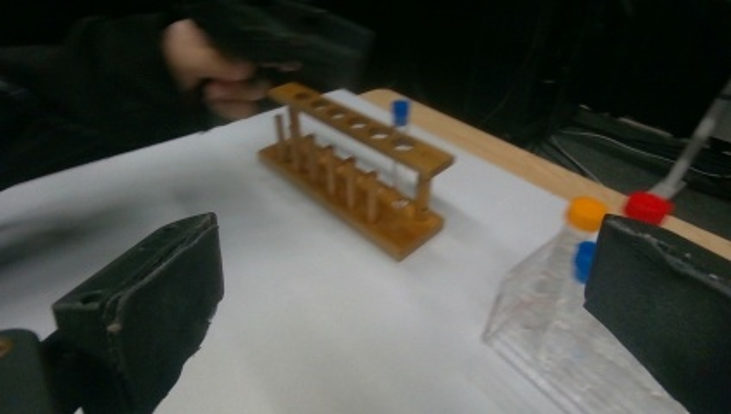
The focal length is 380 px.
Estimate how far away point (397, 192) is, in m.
0.40
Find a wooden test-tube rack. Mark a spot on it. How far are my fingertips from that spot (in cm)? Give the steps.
Where the fingertips would meet: pixel (394, 228), depth: about 11.2 cm
Wooden test-tube rack: pixel (393, 219), depth: about 36.6 cm
Ahead = object depth - fingertip depth = 36.6 - 11.2 = 25.4 cm
Right of the fingertips: about 1.9 cm
Down from the fingertips: about 0.7 cm
Straight-line distance = sqrt(ahead^2 + right^2 + down^2) = sqrt(25.4^2 + 1.9^2 + 0.7^2) = 25.5 cm
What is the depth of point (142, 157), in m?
0.48
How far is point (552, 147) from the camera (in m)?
1.75
